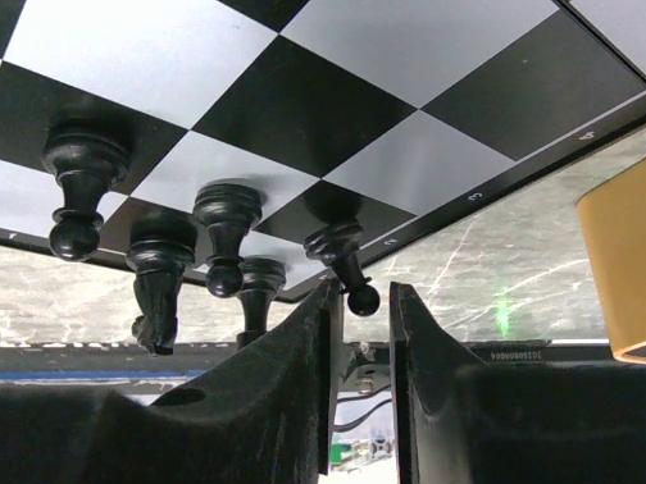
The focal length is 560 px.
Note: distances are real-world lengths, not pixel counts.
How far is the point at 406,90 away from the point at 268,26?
28mm

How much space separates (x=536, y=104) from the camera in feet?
0.34

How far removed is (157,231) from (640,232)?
0.434 ft

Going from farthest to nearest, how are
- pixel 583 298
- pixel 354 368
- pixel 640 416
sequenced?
pixel 354 368, pixel 583 298, pixel 640 416

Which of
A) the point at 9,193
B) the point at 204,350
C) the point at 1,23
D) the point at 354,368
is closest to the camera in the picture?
the point at 1,23

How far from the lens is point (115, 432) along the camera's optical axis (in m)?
0.04

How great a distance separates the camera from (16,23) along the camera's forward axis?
0.285 ft

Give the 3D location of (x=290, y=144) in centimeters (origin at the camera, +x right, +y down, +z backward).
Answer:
(-0.6, -2.0, -11.6)

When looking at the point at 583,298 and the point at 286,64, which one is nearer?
the point at 286,64

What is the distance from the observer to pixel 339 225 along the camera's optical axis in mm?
146

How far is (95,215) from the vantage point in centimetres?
10.9

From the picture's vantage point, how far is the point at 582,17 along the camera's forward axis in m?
0.08

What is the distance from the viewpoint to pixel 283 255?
16.6 centimetres

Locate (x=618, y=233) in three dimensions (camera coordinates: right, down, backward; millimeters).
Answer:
(87, -2, -155)

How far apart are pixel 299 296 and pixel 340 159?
0.286ft

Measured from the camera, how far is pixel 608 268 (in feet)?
0.51

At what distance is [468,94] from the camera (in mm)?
101

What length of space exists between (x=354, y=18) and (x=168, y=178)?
0.06 metres

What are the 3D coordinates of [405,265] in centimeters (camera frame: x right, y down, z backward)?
(3.3, 0.9, -21.9)

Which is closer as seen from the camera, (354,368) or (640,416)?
(640,416)

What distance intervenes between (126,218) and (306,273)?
0.190ft

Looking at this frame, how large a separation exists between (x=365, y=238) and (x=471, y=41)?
7.6 centimetres

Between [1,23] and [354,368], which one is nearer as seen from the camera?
[1,23]
